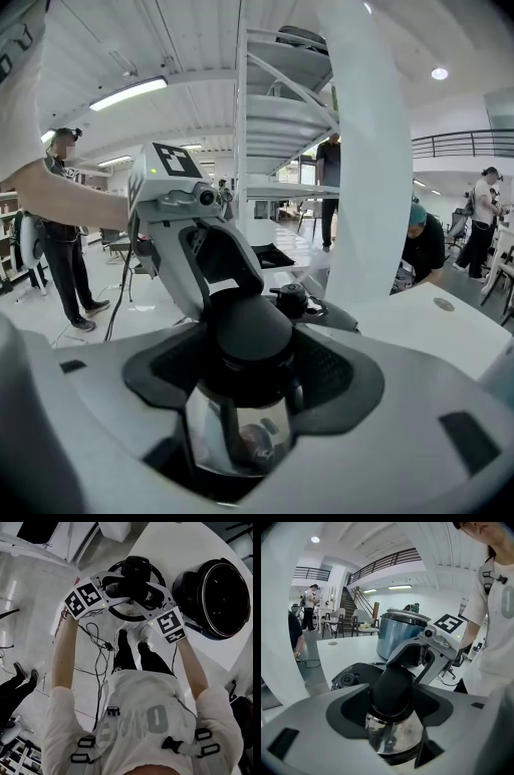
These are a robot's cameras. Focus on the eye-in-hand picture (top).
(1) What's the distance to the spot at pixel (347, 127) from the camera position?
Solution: ~46.0 centimetres.
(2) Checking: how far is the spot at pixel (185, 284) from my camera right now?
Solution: ~10.5 centimetres.
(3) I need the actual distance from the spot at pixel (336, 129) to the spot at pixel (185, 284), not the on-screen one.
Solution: ~89.4 centimetres.
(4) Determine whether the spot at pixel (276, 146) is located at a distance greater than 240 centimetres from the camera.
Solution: Nope.
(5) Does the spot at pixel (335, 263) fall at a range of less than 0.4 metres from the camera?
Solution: Nope.
